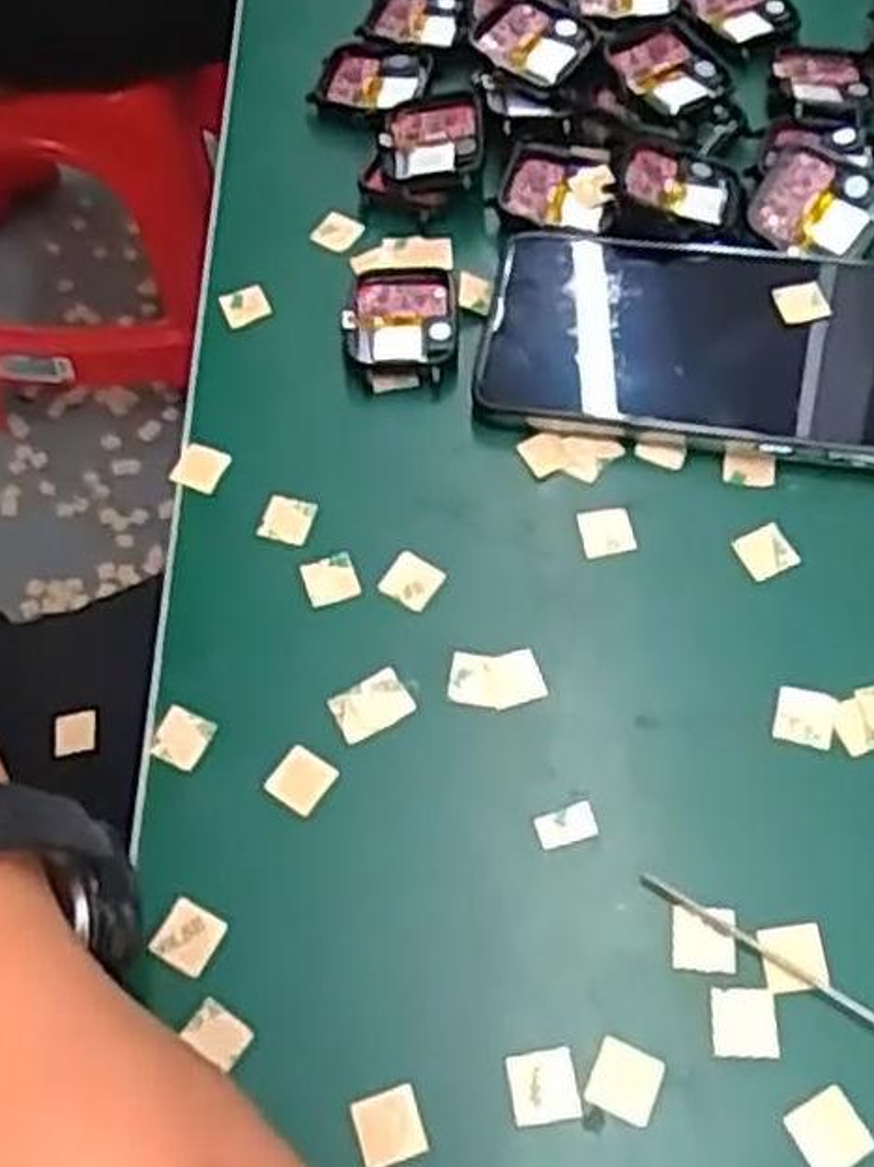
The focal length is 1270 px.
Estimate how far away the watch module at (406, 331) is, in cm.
43.4
